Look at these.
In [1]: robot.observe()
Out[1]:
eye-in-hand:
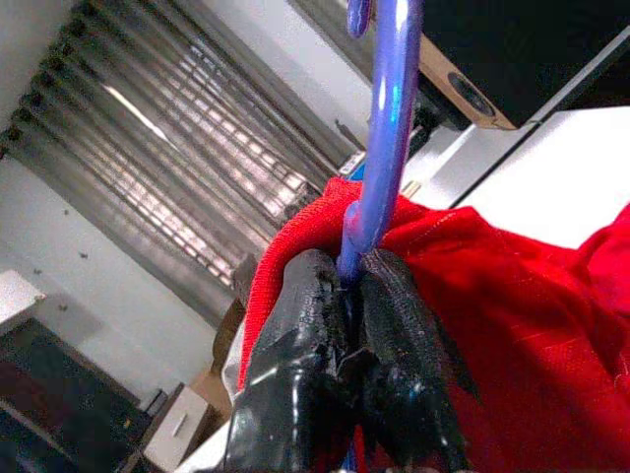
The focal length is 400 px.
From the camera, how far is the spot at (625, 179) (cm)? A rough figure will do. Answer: 37 cm
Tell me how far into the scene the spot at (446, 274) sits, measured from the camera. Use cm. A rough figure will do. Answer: 11 cm
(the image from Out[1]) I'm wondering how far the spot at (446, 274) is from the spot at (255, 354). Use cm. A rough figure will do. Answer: 7 cm
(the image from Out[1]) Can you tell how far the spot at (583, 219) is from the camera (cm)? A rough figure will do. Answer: 37 cm
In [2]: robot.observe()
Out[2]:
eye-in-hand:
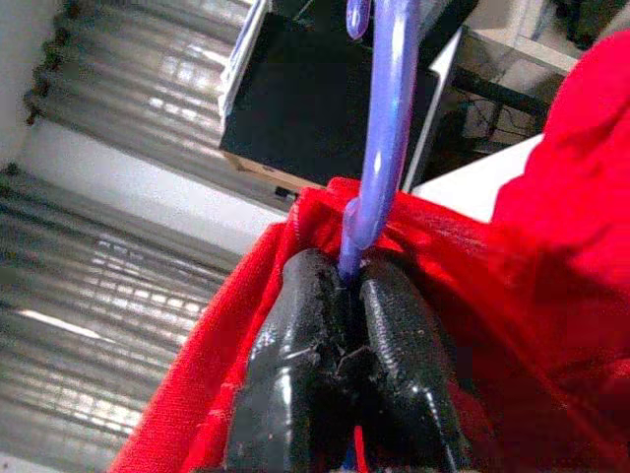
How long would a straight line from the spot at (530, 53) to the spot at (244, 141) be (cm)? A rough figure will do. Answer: 59 cm
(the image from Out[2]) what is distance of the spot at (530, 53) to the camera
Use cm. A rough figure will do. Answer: 78 cm
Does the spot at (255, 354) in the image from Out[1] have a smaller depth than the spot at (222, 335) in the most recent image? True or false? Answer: true
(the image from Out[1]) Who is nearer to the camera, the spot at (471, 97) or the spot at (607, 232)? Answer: the spot at (607, 232)
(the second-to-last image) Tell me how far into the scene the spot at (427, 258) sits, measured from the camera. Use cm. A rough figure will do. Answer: 11 cm
